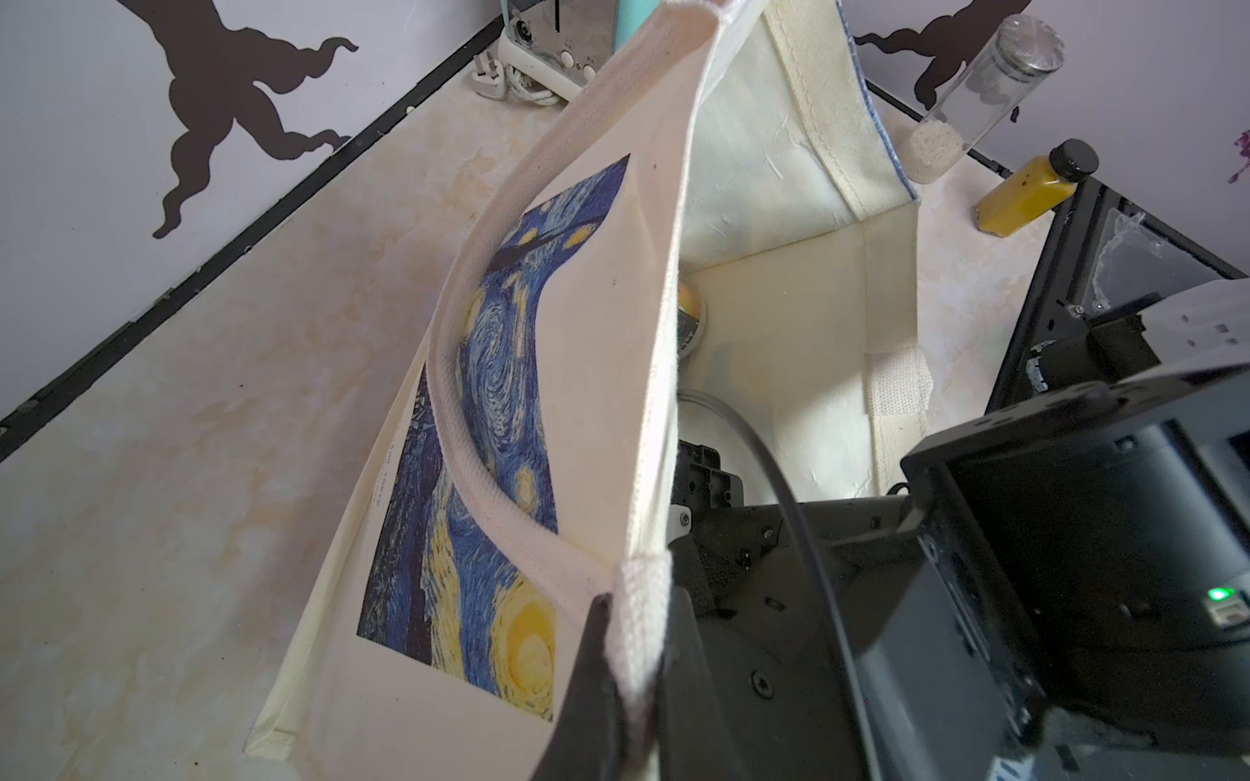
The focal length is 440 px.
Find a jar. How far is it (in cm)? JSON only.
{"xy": [1022, 55], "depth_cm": 42.6}
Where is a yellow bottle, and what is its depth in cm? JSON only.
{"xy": [1043, 183], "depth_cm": 48.2}
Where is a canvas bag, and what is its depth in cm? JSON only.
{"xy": [462, 578], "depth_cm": 17.1}
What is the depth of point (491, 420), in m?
0.171
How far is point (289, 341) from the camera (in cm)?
39.6
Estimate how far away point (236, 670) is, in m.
0.321
